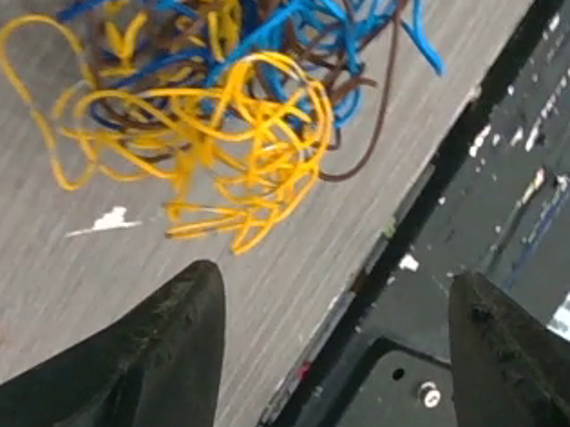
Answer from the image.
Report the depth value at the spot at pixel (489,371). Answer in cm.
About 9.8 centimeters.

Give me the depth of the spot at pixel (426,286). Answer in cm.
About 33.1 centimeters.

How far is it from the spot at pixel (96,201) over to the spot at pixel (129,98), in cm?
About 4.3 centimeters.

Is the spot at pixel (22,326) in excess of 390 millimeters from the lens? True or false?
False.

